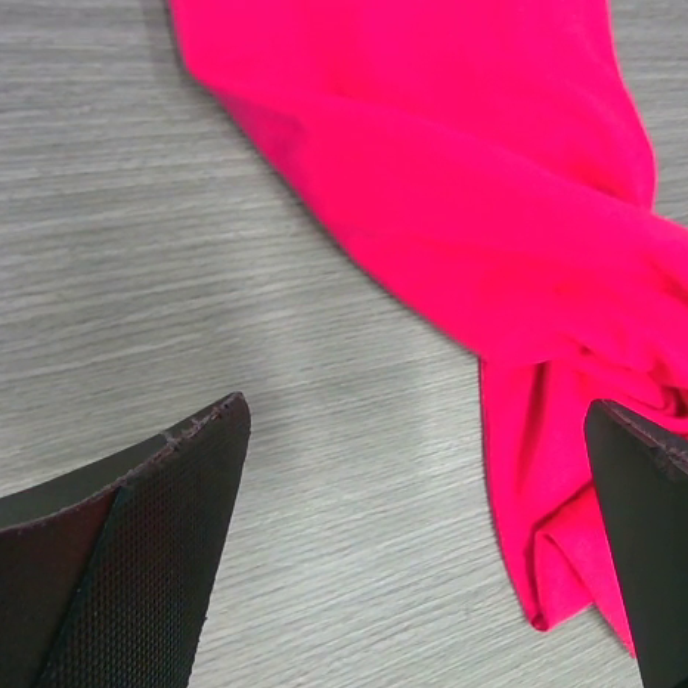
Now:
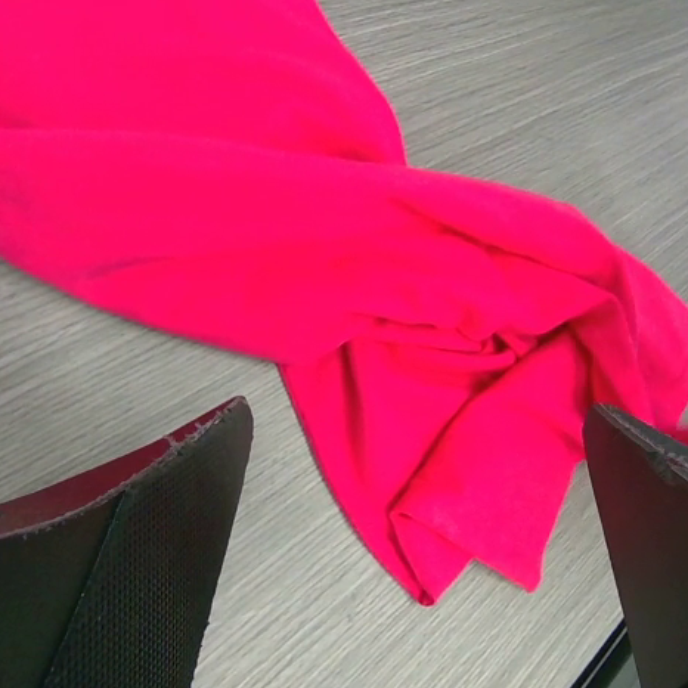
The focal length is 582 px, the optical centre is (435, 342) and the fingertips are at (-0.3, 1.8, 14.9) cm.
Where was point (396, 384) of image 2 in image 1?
[576, 414]
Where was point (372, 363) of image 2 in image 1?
[563, 387]
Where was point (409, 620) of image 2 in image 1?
[516, 636]
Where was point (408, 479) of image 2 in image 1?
[560, 504]
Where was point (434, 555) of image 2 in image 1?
[561, 586]
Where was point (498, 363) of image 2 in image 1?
[675, 426]
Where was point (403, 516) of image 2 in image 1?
[548, 538]
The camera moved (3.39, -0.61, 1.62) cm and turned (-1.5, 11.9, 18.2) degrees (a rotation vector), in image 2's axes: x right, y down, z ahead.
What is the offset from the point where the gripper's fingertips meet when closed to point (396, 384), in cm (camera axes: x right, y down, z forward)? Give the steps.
In image 1: (576, 414)
Lens distortion: small
Without the rotation = (576, 414) rotated by (1.5, -11.9, -18.2) degrees = (467, 369)
Disparity in x = 467 - 396 = 71 px
Pixels from centre = 467 - 435 = 32 px
Depth = (focal length * move right - pixels from centre * move ahead) / disparity = (582 * 3.39 - 32 * 1.62) / 71 = (1972.98 - 51.84) / 71 = 1921.14 / 71 = 27.1 cm
Right of the camera = (x - centre x) * depth / focal length = (396 - 435) * 27.1 / 582 = -1.8 cm
Down from the camera = (y - centre y) * depth / focal length = (384 - 342) * 27.1 / 582 = 2.0 cm
From the fingertips = (right, down, depth) - fingertips = (-1.8, 2.0, 27.1) - (-0.3, 1.8, 14.9) = (-1.5, 0.2, 12.2) cm
If I closed now, would that point be between the fingertips? no
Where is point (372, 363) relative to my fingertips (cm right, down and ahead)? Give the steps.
In image 1: (563, 387)
Lens distortion: small
Without the rotation = (563, 387) rotated by (1.5, -11.9, -18.2) degrees = (447, 349)
Disparity in x = 447 - 372 = 75 px
Pixels from centre = 447 - 435 = 12 px
Depth = (focal length * move right - pixels from centre * move ahead) / disparity = (582 * 3.39 - 12 * 1.62) / 75 = (1972.98 - 19.44) / 75 = 1953.54 / 75 = 26.0 cm
Right of the camera = (x - centre x) * depth / focal length = (372 - 435) * 26.0 / 582 = -2.8 cm
Down from the camera = (y - centre y) * depth / focal length = (363 - 342) * 26.0 / 582 = 0.9 cm
From the fingertips = (right, down, depth) - fingertips = (-2.8, 0.9, 26.0) - (-0.3, 1.8, 14.9) = (-2.5, -0.9, 11.1) cm
If I closed now, would that point be between the fingertips? no
